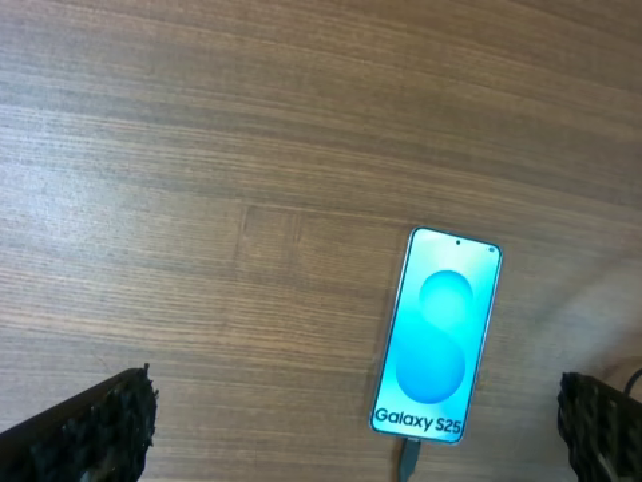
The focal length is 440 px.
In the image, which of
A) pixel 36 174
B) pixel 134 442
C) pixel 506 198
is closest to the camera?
pixel 134 442

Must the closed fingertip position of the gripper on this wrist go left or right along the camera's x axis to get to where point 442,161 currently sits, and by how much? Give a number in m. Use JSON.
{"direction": "right", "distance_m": 0.081}

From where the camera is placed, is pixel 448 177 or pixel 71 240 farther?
pixel 448 177

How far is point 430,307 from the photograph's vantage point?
0.988 ft

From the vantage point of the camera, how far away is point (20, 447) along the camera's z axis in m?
0.066

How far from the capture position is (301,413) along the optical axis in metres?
0.300

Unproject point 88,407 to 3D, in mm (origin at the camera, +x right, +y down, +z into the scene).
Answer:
(-40, 29, 78)

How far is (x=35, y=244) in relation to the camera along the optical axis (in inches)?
11.32

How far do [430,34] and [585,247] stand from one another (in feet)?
0.667

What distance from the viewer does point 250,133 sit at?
0.988 feet

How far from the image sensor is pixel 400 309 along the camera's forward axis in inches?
11.81

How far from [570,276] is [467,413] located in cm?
13.3

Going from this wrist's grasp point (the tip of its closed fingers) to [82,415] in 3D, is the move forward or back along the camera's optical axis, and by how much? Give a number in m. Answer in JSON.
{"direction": "back", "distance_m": 0.018}

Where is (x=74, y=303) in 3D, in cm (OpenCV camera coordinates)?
(-15.4, 3.9, 28.9)

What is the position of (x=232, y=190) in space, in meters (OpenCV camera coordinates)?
(-0.059, -0.034, 0.299)

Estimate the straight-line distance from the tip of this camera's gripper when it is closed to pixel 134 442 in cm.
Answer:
4.7

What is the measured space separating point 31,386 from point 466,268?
0.292 meters

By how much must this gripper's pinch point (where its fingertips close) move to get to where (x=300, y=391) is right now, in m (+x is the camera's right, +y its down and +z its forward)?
(-0.022, 0.069, 0.205)

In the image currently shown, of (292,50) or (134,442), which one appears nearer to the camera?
(134,442)

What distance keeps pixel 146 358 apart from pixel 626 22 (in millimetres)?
446

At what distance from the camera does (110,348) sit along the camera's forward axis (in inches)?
11.41

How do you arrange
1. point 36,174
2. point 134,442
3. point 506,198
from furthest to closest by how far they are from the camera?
point 506,198 > point 36,174 > point 134,442

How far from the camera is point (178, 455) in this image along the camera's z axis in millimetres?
292

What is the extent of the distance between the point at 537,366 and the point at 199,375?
0.246 meters

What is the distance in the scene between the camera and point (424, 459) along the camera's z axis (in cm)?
30.7

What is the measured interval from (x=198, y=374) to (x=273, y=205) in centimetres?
12.2

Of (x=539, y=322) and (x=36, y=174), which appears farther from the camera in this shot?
(x=539, y=322)
